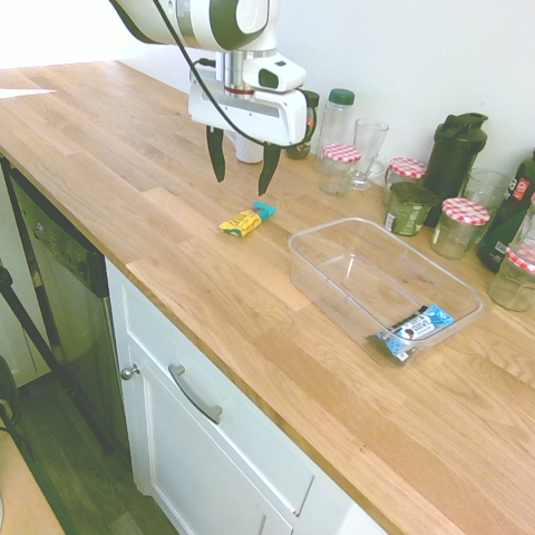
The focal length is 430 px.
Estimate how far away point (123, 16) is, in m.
0.535
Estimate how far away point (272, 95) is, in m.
0.600
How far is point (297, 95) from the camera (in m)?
0.608
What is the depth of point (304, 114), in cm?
62.8
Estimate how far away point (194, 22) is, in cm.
49.4
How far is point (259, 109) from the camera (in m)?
0.636
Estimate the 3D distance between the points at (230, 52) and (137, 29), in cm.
12.2
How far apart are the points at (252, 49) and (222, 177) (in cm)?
22.5
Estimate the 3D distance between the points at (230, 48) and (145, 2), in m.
0.111
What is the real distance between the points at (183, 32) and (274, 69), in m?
0.133
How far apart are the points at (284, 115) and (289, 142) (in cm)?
3.8
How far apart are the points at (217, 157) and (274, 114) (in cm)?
14.2
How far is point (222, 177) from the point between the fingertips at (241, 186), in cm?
4.0
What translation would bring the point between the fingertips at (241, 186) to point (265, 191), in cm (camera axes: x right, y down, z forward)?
4.1, 1.2, -2.2
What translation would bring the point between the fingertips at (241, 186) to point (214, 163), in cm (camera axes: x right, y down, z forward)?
-4.5, -3.9, -0.5
